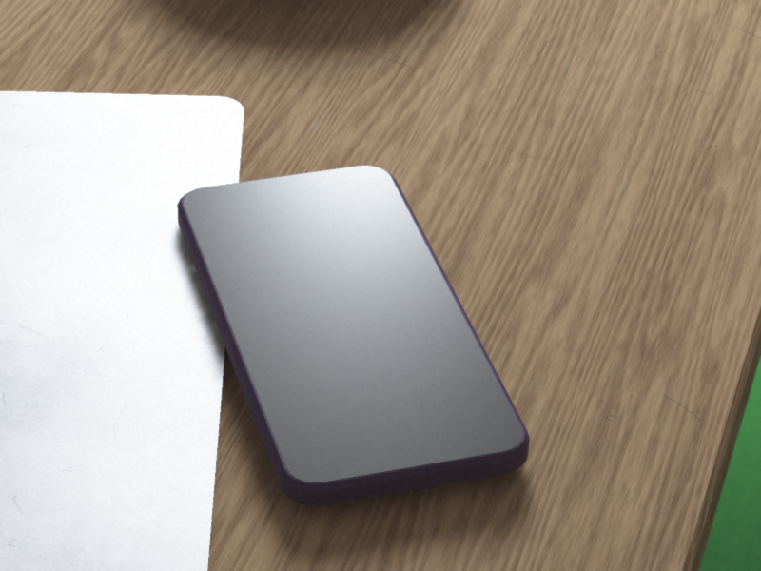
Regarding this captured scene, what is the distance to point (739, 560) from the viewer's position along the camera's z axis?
1524mm

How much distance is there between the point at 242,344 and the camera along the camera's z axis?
0.689 meters

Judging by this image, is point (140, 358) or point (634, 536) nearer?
point (634, 536)

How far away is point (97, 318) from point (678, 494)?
0.184 meters

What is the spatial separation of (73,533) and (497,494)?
119 millimetres

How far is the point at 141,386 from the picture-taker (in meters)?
0.685

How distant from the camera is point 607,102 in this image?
0.823m

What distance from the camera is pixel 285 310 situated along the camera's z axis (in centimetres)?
70.3

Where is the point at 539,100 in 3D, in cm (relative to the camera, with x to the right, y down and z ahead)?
(5.6, -6.5, 82.3)

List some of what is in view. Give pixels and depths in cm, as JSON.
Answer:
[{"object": "phone", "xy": [347, 337], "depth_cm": 69.3}]

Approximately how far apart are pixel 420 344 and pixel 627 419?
6.4cm

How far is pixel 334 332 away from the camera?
69.5cm

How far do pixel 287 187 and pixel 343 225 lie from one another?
0.027m

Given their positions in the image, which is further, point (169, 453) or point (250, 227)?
point (250, 227)

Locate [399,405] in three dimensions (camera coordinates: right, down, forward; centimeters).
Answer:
(0.5, 3.4, 66.9)

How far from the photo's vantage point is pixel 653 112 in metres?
0.819

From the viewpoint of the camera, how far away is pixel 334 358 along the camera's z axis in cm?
68.5

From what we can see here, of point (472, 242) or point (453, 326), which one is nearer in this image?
point (453, 326)
